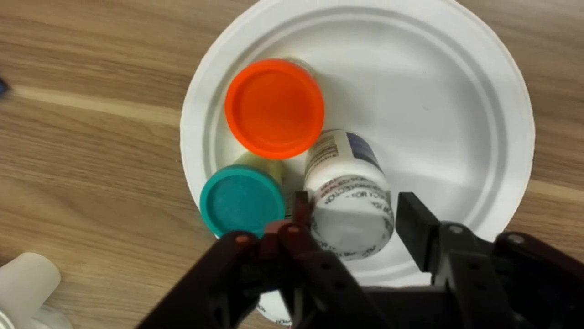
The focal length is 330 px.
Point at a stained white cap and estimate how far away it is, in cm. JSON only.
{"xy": [351, 227], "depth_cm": 15.4}
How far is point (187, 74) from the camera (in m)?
0.222
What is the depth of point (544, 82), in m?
0.196
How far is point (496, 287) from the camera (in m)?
0.088
